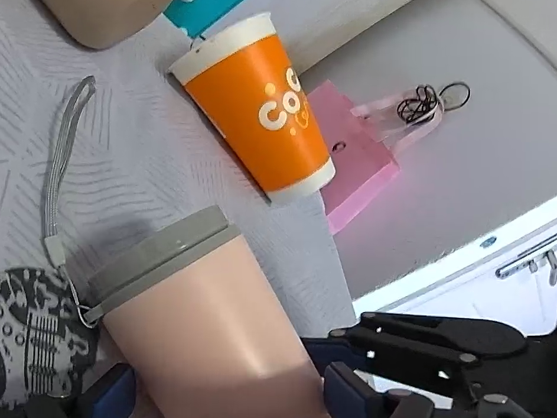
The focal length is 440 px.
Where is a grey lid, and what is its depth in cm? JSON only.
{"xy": [159, 258], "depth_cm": 14.0}
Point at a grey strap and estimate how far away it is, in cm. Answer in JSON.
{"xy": [61, 140], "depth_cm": 19.4}
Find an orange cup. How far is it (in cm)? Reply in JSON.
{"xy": [260, 111], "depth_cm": 29.8}
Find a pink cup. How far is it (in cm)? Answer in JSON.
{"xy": [212, 330], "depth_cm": 14.2}
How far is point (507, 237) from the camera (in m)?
0.739
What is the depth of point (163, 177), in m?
0.246
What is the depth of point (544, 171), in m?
0.668
